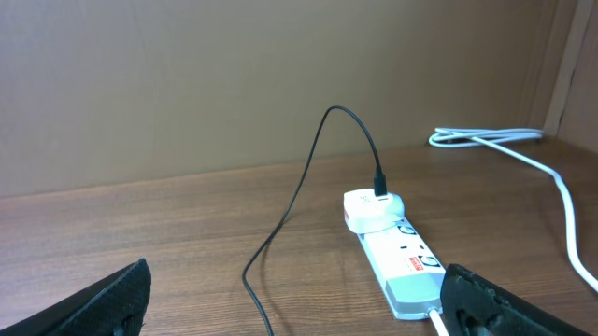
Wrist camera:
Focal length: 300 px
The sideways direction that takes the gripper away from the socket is left.
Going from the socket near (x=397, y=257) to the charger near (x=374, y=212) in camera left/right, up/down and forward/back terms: 1.7 cm to the left, 4.3 cm up and 3.2 cm forward.
